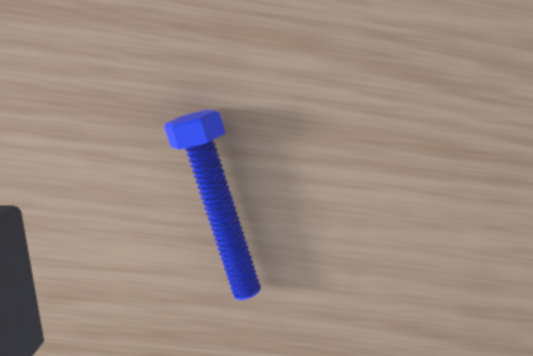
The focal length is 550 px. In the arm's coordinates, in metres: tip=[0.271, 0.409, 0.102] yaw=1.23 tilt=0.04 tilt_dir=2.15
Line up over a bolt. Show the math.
Bolt: pixel (215, 195)
Going straight down, the gripper lands at: (314, 118)
Gap right in the picture ≈ -0.038 m
Gap up in the picture ≈ -0.027 m
Picture right, in the arm's axes = (cos(yaw), sin(yaw)) = (cos(1.23), sin(1.23)) = (0.334, 0.942)
Picture up, in the arm's axes = (-sin(yaw), cos(yaw)) = (-0.942, 0.334)
Move = gap right × picture right + gap up × picture up = -0.038 × (0.334, 0.942) + (-0.027) × (-0.942, 0.334) = (0.013, -0.045) m
Goal = tip + move = (0.271, 0.409) + (0.013, -0.045) = (0.284, 0.364) m
Length of the move = √(0.013² + (-0.045)²) = 0.047 m
Lined up before the move (within 0.02 m)? 0.047 ≥ 0.02, so no
